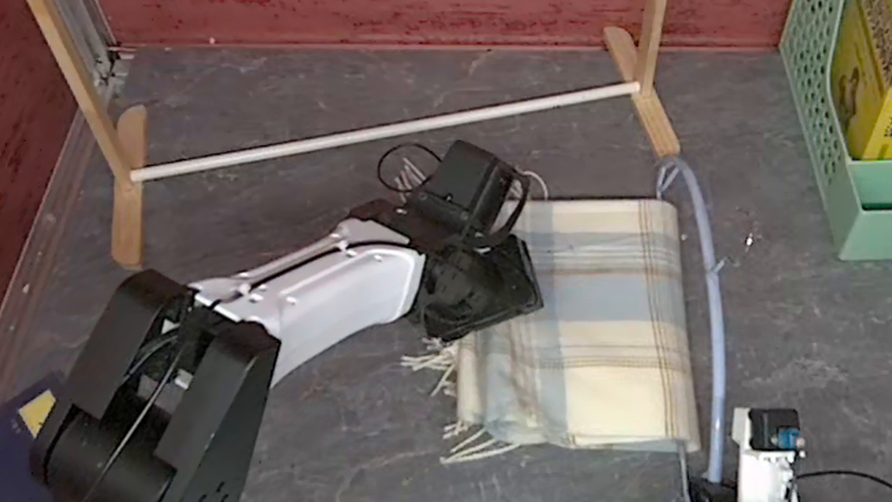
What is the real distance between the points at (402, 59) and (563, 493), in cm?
57.2
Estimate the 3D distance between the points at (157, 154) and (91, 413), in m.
0.672
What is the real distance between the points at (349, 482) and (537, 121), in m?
0.465
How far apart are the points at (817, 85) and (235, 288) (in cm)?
76.0
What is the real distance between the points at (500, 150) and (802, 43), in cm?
37.5
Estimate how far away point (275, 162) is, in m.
1.120
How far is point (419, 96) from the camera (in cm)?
119.3
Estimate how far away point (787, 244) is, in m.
1.065
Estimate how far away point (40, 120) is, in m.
1.138
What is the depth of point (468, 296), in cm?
81.1
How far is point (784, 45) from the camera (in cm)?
122.5
